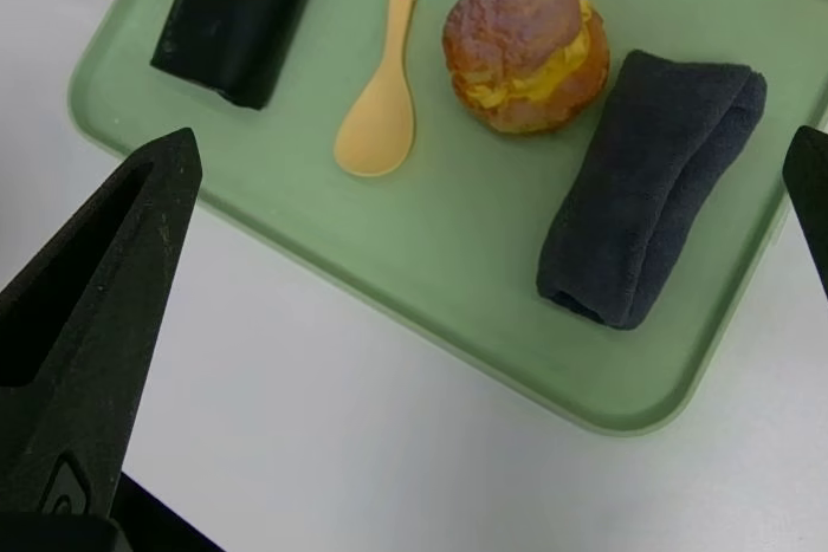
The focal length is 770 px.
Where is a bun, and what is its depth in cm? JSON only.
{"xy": [525, 31], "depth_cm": 33.5}
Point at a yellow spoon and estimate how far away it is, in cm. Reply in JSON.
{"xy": [373, 143], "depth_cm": 40.0}
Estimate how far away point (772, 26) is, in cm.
36.3
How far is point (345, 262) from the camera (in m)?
0.39
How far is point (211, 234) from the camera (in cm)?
42.0
